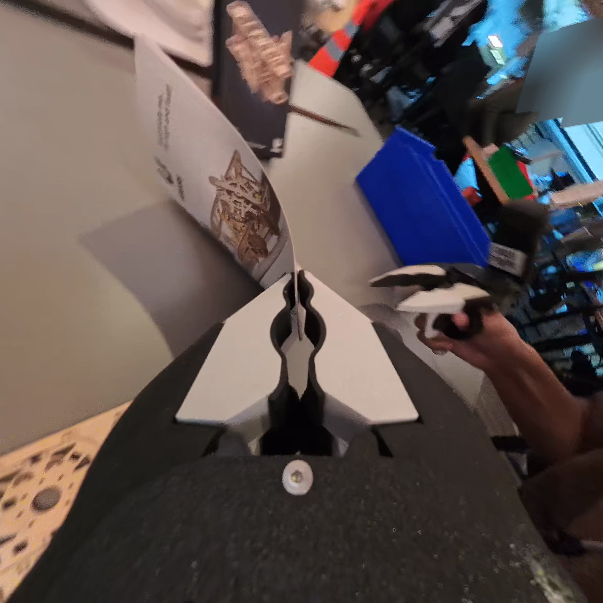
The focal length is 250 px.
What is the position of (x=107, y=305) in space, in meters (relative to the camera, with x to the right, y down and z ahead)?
(-0.124, 0.002, 0.162)

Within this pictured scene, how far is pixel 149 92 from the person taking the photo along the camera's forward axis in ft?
0.422

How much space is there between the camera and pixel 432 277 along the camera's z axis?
299 millimetres

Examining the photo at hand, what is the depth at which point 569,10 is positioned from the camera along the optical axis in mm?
4060

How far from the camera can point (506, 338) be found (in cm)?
30.4

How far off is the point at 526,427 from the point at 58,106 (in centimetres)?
60.5

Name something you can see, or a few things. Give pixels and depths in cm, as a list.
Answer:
- instruction booklet (241,202): 14.4 cm

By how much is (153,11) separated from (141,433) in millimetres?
466

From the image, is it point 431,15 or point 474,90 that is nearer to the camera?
point 474,90

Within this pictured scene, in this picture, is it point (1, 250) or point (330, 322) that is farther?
point (1, 250)

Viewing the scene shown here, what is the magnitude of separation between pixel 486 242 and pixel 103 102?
0.642 metres

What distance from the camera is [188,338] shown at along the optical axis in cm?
18.5

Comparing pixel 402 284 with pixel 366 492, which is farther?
pixel 402 284

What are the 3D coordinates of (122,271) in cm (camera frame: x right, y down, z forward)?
(-12.4, -2.1, 17.5)

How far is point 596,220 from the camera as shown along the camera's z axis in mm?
2994

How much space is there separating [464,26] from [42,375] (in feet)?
12.090

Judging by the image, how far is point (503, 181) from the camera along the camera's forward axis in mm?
1486

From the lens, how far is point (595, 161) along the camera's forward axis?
4.055 meters
